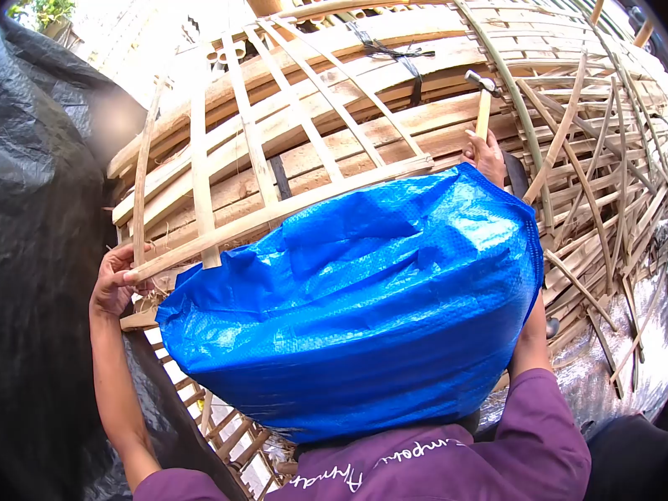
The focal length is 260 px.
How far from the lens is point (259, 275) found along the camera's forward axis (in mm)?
329

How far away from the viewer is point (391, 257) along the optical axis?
27.5 cm

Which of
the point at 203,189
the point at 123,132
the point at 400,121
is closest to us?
the point at 203,189

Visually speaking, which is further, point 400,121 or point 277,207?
point 400,121

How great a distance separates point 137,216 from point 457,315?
0.424 metres

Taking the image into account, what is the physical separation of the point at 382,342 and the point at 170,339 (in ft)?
1.028

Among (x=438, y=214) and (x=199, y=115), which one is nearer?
(x=438, y=214)

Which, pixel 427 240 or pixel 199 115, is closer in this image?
pixel 427 240

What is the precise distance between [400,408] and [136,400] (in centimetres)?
38.8

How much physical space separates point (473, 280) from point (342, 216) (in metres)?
0.166

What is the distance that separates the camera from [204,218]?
1.023 ft

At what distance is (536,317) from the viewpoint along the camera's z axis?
0.270 meters

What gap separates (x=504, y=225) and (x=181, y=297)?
43.6 cm

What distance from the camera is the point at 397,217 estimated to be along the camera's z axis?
0.925ft

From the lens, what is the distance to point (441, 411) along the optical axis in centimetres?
28.9

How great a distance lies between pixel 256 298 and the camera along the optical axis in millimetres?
338

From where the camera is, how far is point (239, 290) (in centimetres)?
34.4

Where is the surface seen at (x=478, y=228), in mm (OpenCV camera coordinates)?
(138, -20, 217)

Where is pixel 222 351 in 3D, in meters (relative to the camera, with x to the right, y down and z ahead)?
(-0.152, 0.141, 0.310)

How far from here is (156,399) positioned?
0.489m

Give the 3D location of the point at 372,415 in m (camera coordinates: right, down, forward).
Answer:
(0.055, 0.231, 0.304)

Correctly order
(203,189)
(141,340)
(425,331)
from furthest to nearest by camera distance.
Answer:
(141,340) → (203,189) → (425,331)

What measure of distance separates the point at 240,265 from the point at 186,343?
0.490 ft
